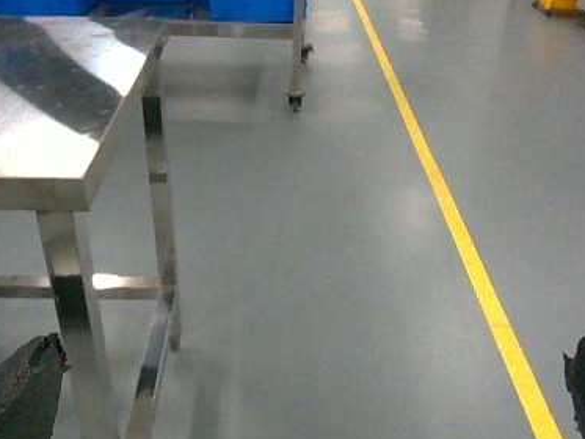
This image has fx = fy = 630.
Input: Between the point at 512,355 and the point at 231,394, what's the distance (cm)?
Output: 68.4
Input: From where this photo was taken, how far away is the point at 41,414 (cm)?
Output: 9.0
Input: Does the point at 512,355 or the point at 90,149 sit farther from the camera?
Output: point at 512,355
Input: How far does the camera sit from the point at 185,397 (cm)?
Output: 139.0
Input: the depth at the point at 231,394 (cm)?
Output: 140.5
Input: In this image, is the point at 109,68 over 200 cm away from the camera? (Y/N)
Output: N
Input: The point at 185,397 from the point at 109,68, distance (cm)?
Output: 79.8
